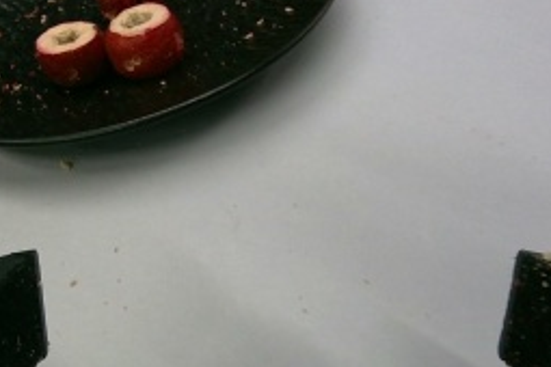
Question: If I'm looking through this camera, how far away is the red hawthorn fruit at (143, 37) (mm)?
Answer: 174 millimetres.

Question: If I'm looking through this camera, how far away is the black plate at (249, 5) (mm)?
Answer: 202 millimetres.

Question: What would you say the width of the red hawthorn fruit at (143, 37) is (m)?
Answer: 0.030 metres.

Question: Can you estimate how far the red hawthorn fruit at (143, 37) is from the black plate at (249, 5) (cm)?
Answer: 5.5 centimetres.

